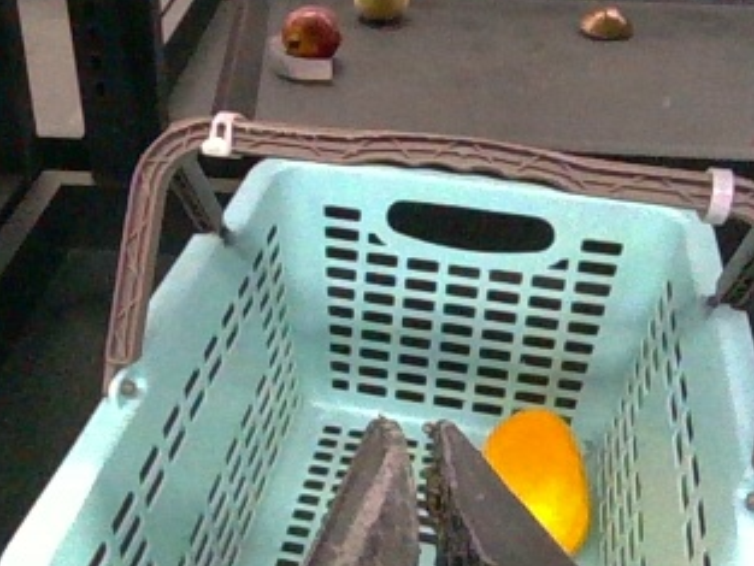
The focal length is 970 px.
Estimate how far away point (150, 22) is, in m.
0.851
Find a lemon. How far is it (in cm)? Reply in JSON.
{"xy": [533, 449], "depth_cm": 58.4}
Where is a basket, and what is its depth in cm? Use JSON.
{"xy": [307, 319], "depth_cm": 67.0}
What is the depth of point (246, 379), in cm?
57.3
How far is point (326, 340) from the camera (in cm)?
67.5
